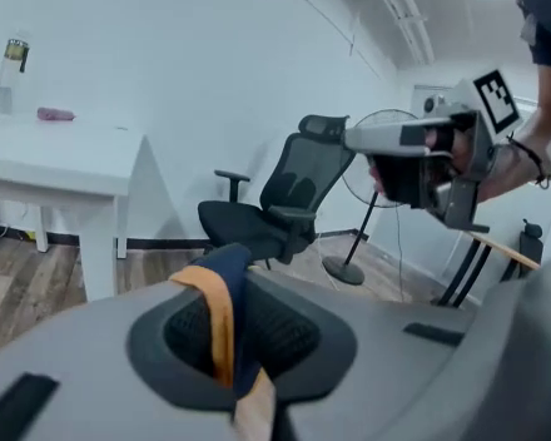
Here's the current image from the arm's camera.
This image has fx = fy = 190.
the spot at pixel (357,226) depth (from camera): 292.9 cm
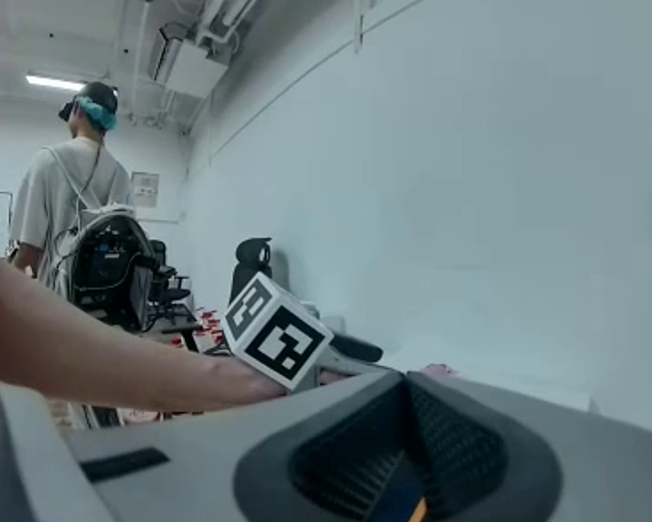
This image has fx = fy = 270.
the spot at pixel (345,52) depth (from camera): 109.6 cm
